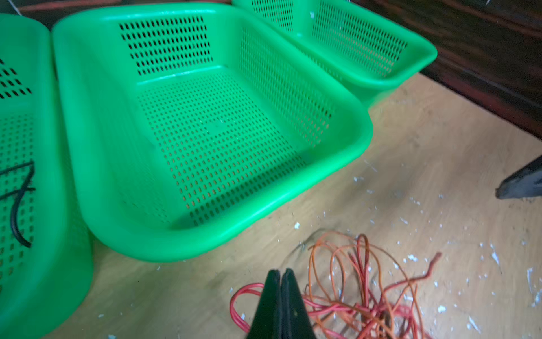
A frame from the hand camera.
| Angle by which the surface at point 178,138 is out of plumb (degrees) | 90 |
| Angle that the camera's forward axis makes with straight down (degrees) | 37 |
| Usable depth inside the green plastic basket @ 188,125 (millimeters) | 92 |
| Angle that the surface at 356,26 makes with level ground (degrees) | 78 |
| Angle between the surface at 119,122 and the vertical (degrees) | 13 |
